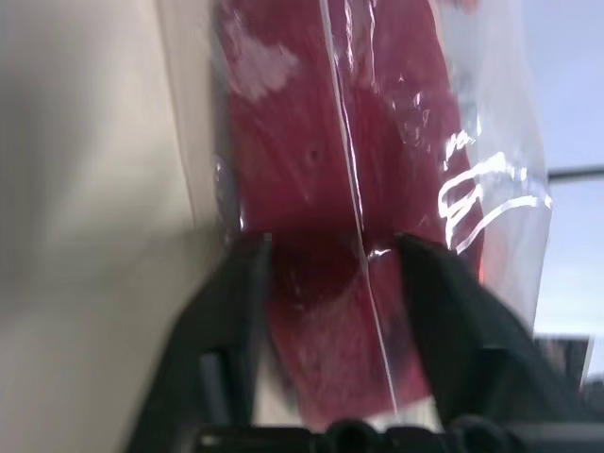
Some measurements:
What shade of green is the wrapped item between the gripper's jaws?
It's dark red, not green

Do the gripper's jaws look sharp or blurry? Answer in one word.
Blurry

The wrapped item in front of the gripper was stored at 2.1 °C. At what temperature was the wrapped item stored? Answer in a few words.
At 2.1 °C

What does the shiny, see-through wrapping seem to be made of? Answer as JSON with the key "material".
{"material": "plastic"}

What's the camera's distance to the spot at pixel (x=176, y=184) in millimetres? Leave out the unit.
101

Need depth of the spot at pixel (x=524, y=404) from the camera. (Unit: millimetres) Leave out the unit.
67

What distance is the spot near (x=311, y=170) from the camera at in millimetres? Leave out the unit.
103

